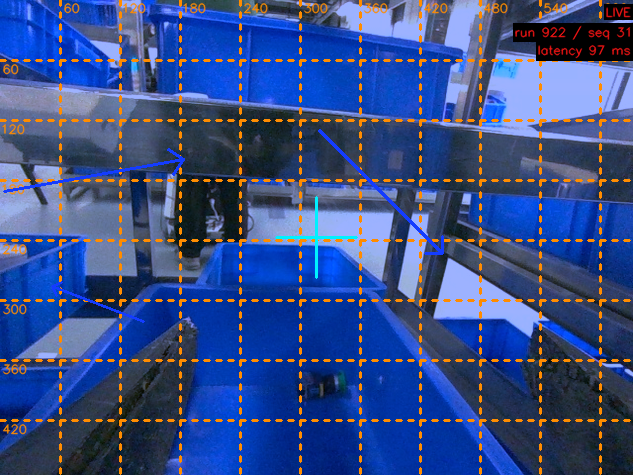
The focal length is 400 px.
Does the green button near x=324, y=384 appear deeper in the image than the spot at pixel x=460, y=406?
yes
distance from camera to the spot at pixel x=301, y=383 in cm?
The estimated depth of the spot at pixel x=301, y=383 from the camera is 62.3cm.
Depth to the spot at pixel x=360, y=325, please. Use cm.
From where the picture was taken, the spot at pixel x=360, y=325 is about 64.1cm away.
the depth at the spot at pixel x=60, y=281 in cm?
The camera depth at the spot at pixel x=60, y=281 is 85.4cm.
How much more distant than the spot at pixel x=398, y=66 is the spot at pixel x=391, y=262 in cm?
The difference in camera distance, the spot at pixel x=391, y=262 minus the spot at pixel x=398, y=66, is 43.4cm.
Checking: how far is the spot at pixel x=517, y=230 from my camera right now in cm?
The camera depth at the spot at pixel x=517, y=230 is 93.2cm.
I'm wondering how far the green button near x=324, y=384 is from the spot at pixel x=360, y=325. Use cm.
The direct distance between the spot at pixel x=360, y=325 and the green button near x=324, y=384 works out to 10.9cm.
